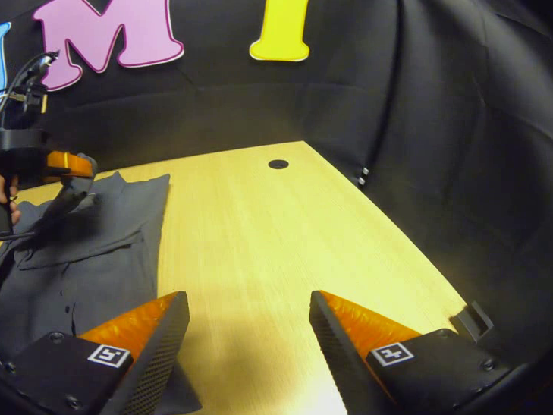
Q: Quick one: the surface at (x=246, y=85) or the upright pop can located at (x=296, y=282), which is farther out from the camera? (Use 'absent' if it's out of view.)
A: absent
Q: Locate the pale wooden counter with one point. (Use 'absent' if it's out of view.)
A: (x=262, y=255)
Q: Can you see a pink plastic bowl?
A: No.
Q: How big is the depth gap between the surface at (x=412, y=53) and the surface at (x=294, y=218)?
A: About 3.4 in.
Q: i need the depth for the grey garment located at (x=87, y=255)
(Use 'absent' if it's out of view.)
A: About 13.7 in.
